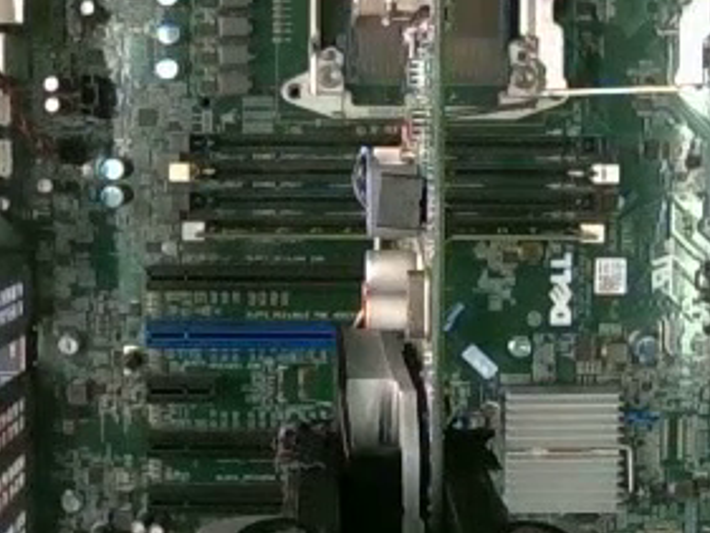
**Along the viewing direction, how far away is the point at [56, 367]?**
about 0.369 metres

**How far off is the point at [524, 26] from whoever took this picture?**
about 0.348 metres

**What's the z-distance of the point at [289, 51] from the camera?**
about 0.354 metres

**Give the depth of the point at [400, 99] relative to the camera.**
about 0.357 metres

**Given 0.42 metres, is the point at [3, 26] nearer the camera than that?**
yes

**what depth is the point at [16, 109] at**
about 0.339 metres

